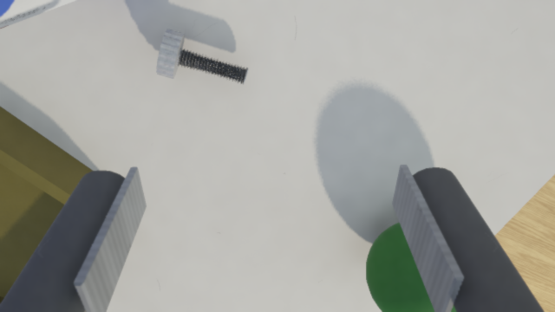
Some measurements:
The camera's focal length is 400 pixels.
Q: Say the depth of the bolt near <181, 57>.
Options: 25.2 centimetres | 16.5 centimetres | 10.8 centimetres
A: 16.5 centimetres
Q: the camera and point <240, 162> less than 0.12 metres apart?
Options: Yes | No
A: No
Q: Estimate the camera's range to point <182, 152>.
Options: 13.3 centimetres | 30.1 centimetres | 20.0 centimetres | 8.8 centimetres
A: 20.0 centimetres
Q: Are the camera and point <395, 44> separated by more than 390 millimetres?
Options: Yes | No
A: No
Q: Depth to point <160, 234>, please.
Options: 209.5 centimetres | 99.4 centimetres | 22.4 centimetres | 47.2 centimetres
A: 22.4 centimetres
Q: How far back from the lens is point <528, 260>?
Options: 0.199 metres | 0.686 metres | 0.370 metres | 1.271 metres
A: 1.271 metres
